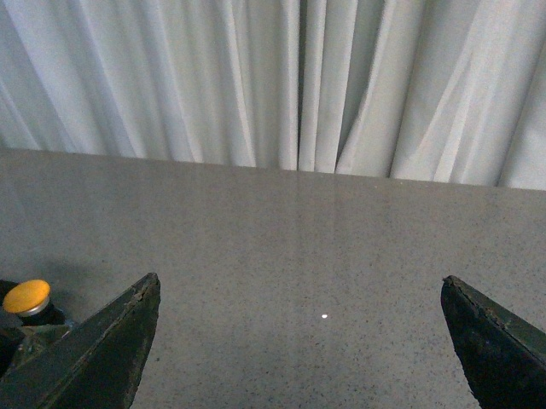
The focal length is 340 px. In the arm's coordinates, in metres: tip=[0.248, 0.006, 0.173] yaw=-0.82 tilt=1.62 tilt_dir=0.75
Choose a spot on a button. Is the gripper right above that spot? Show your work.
Button: pixel (25, 296)
Where the gripper would land: below the image
Offset right in the image ≈ -0.245 m
Offset up in the image ≈ 0.162 m
Image right, in the arm's axes = (cos(yaw), sin(yaw)) = (cos(-0.82), sin(-0.82)) = (0.682, -0.731)
Image up, in the arm's axes = (-sin(yaw), cos(yaw)) = (0.731, 0.682)
Move = offset right · image right + offset up · image up = -0.245 · (0.682, -0.731) + 0.162 · (0.731, 0.682) = (-0.049, 0.290) m
New position = tip + move = (0.248, 0.006) + (-0.049, 0.290) = (0.199, 0.296) m
Length of the move = √((-0.049)² + 0.290²) = 0.294 m
Lined up (within 0.02 m)? 0.294 ≥ 0.02, so no
